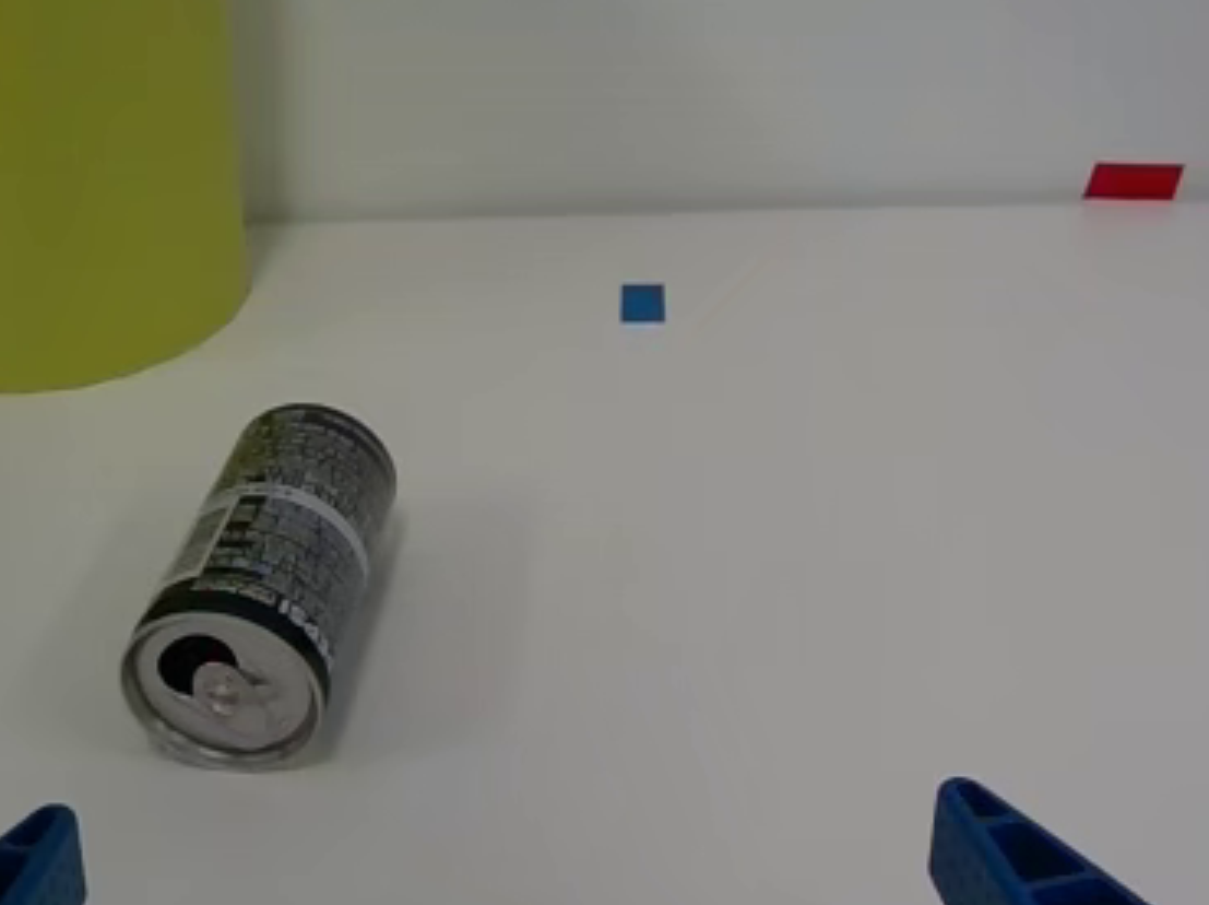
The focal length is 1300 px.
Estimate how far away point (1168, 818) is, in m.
0.312
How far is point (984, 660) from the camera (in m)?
0.363
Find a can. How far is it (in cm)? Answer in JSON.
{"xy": [244, 641], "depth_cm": 31.8}
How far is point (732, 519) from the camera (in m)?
0.426
